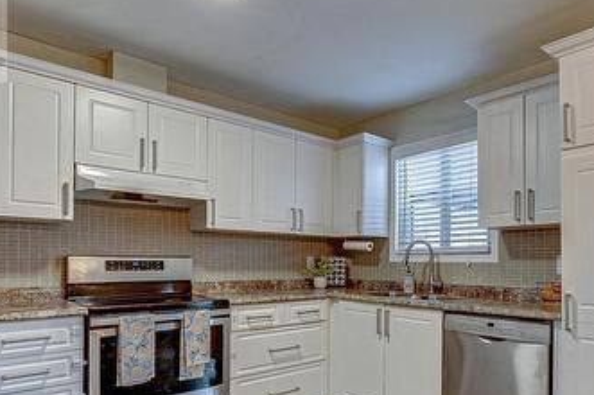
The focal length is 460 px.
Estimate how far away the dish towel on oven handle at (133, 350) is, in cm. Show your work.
Edge pixels: (136, 314), (135, 385)
Physical span ~ 38.8 cm
Apparent span = sqrt((136 - 135)**2 + (385 - 314)**2) = 71 px
Depth = focal length * physical span / apparent span = 460 * 38.8 / 71 = 251.4 cm
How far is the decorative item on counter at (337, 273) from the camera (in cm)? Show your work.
Edge pixels: (337, 255), (337, 287)
Physical span ~ 29.7 cm
Apparent span = 287 - 255 = 32 px
Depth = focal length * physical span / apparent span = 460 * 29.7 / 32 = 426.9 cm
